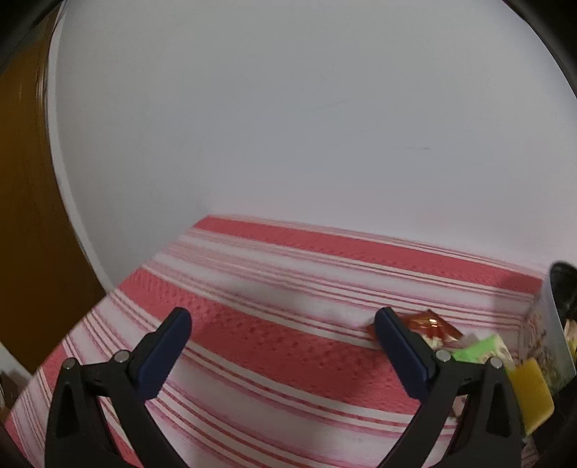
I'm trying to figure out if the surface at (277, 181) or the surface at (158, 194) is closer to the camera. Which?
surface at (277, 181)
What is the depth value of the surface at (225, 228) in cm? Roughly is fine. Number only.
36
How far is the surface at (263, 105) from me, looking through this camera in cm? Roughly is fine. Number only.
27
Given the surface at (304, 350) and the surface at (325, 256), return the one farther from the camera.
surface at (325, 256)
